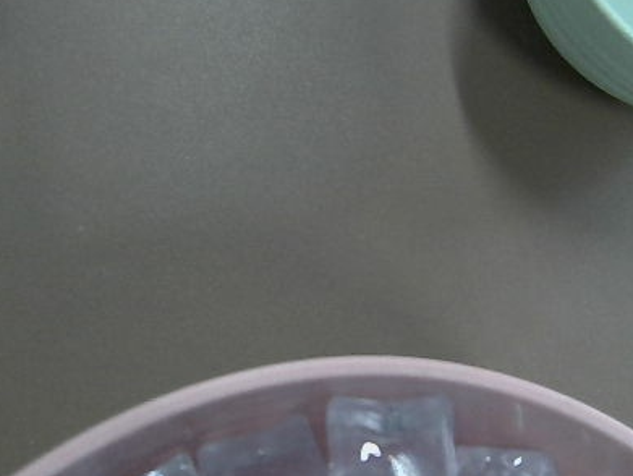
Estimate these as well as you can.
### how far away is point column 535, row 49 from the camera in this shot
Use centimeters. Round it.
about 27 centimeters

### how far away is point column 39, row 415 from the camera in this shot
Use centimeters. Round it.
about 21 centimeters

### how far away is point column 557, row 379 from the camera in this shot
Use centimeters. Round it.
about 24 centimeters

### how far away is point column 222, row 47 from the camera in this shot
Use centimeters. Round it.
about 24 centimeters

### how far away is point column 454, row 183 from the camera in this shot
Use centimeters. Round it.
about 25 centimeters

